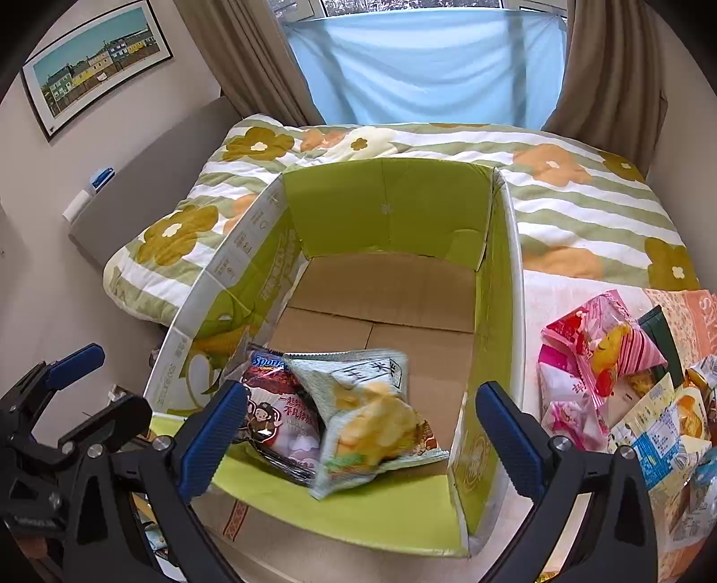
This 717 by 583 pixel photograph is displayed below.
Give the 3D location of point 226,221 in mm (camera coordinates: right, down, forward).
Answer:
(-344, -219, 639)

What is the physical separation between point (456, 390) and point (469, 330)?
52 millimetres

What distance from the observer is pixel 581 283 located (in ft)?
0.673

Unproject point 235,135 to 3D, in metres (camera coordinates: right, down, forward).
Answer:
(-0.450, -0.620, 0.794)

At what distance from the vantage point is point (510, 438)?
0.069m

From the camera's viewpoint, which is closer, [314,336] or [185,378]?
[185,378]

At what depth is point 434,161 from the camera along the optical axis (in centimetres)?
20.2

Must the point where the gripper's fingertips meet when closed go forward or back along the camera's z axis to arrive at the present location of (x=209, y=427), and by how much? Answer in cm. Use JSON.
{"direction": "back", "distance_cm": 5.9}

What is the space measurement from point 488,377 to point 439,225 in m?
0.153

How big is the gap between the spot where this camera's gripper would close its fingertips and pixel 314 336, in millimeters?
127

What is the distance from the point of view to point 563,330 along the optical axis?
172 mm

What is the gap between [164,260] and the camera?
562 mm

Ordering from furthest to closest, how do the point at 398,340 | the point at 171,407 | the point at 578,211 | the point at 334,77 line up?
the point at 334,77, the point at 578,211, the point at 398,340, the point at 171,407

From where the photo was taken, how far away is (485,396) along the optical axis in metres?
0.089

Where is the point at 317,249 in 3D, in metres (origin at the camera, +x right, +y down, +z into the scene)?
(-0.044, -0.061, 0.295)

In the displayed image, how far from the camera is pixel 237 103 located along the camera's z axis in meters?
0.859

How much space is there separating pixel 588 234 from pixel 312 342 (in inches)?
21.81

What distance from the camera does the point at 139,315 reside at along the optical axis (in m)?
0.519

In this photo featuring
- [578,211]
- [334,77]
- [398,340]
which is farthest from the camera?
[334,77]

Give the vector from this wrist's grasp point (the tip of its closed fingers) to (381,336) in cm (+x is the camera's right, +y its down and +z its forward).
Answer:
(1.9, -1.0, 10.3)

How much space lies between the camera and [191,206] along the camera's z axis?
0.671m

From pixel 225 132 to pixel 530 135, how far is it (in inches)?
44.64

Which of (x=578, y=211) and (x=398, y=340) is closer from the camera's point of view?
(x=398, y=340)

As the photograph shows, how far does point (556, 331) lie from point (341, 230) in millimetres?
224

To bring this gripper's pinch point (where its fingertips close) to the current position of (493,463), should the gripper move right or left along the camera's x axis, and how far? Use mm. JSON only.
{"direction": "right", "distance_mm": 53}

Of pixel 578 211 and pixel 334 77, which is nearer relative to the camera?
pixel 578 211

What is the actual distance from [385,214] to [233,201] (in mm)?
590
